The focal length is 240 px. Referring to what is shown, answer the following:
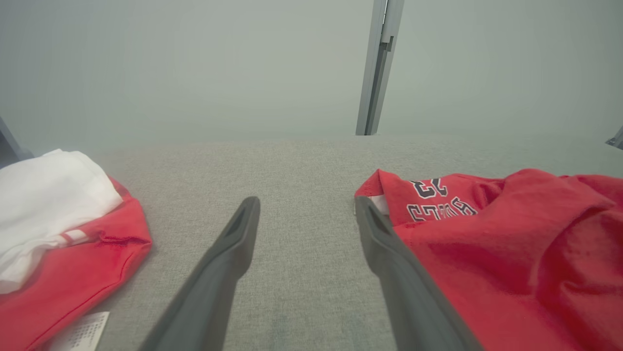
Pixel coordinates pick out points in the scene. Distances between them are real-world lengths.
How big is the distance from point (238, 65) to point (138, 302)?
0.56 meters

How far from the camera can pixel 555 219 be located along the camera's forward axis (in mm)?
137

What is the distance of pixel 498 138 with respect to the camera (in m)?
0.42

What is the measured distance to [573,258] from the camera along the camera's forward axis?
0.452 ft

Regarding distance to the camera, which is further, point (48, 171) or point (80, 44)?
point (80, 44)

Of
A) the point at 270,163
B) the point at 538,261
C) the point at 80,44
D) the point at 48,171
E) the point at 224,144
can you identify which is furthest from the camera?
the point at 80,44

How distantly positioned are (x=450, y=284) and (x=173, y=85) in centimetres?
68.9

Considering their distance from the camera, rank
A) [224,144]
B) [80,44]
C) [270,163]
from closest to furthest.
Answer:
[270,163]
[224,144]
[80,44]

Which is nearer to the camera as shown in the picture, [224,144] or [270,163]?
[270,163]

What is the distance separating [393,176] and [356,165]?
106mm

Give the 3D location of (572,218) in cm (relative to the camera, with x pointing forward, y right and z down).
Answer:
(13.2, 15.3, 1.8)

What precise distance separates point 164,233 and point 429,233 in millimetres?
218

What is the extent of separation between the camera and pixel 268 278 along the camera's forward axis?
0.587 feet

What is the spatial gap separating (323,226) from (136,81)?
2.075 ft

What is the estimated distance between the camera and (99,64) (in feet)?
1.76

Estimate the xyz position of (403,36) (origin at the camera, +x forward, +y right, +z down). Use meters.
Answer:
(0.588, 0.232, -0.378)

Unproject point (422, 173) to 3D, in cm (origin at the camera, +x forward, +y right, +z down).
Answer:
(29.9, 13.9, -1.7)

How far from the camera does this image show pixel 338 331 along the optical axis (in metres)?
0.15

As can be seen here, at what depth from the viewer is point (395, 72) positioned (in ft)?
2.10

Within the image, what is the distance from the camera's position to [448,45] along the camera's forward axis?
23.94 inches

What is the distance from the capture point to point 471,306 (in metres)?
0.16

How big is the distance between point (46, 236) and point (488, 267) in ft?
1.12

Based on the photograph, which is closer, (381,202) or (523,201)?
(523,201)
